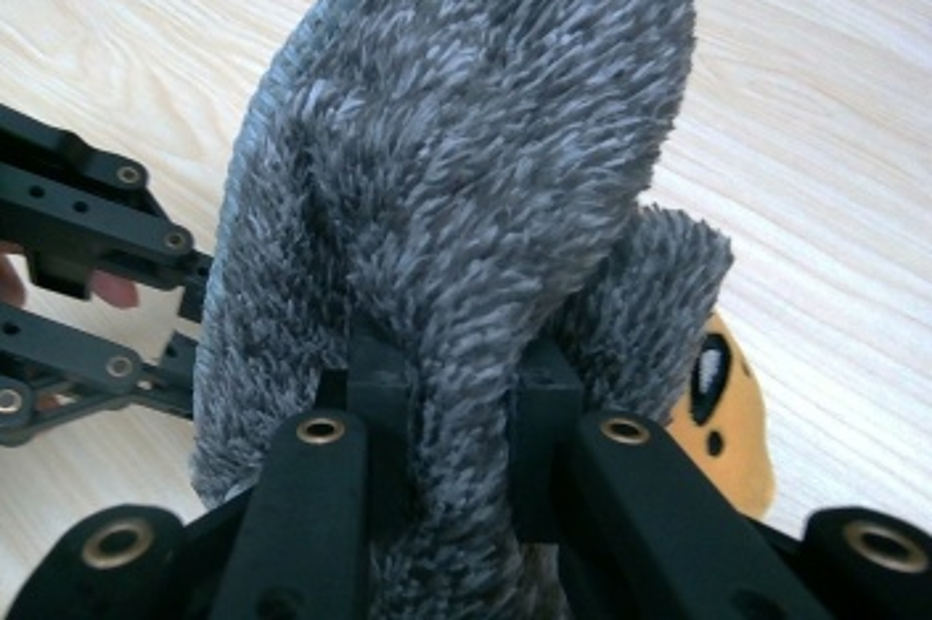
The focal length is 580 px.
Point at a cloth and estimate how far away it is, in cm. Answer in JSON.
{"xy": [454, 184], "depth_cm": 7.8}
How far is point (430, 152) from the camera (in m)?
0.078
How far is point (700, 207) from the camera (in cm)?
24.2
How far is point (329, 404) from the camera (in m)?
0.087
